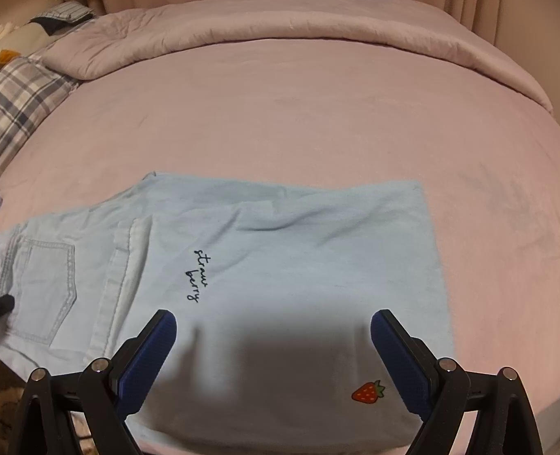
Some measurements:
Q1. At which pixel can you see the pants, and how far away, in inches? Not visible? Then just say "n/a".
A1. column 277, row 272, 6.2 inches

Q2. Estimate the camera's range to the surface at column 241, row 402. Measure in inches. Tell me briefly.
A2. 4.6 inches.

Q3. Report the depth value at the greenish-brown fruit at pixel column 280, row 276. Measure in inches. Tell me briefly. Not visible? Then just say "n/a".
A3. n/a

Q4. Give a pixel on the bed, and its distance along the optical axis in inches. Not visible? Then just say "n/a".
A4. column 318, row 96, 11.8 inches

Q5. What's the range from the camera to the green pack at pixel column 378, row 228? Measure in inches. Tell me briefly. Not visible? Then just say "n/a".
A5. n/a

